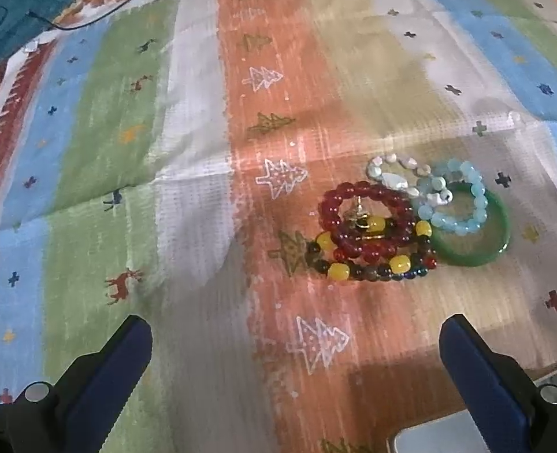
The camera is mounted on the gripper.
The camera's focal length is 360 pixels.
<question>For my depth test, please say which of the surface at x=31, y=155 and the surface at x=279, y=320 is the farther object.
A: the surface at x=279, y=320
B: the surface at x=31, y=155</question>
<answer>B</answer>
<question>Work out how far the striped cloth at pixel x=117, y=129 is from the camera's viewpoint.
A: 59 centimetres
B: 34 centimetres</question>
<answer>B</answer>
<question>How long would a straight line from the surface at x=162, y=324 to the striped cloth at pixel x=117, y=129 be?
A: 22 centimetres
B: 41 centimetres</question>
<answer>A</answer>
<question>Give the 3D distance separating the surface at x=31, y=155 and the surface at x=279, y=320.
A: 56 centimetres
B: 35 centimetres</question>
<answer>B</answer>
